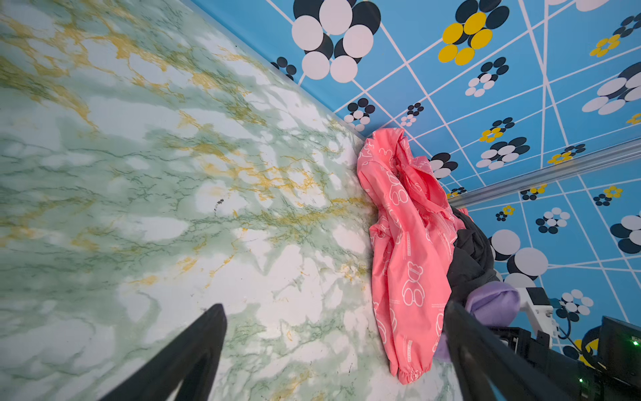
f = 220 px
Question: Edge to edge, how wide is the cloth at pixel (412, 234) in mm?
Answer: Approx. 166 mm.

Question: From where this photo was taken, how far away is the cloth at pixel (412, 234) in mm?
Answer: Approx. 413 mm.

